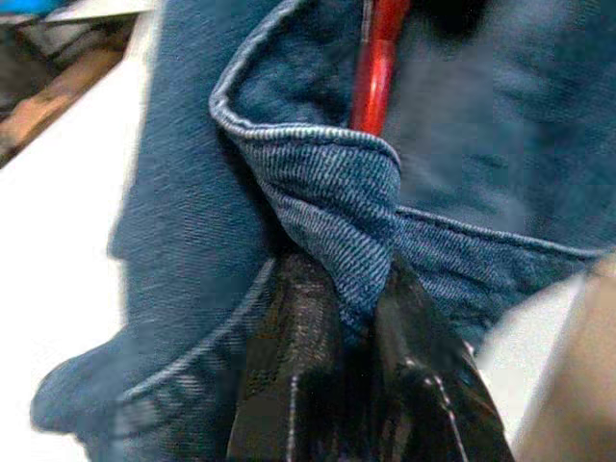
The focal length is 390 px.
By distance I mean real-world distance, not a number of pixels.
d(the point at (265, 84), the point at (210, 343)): 0.058 m.
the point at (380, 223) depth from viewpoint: 0.070 m.
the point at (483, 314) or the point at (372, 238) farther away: The point at (483, 314).
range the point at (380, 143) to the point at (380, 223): 0.014 m.
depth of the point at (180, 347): 0.088 m.
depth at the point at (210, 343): 0.088 m.
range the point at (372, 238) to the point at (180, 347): 0.050 m.
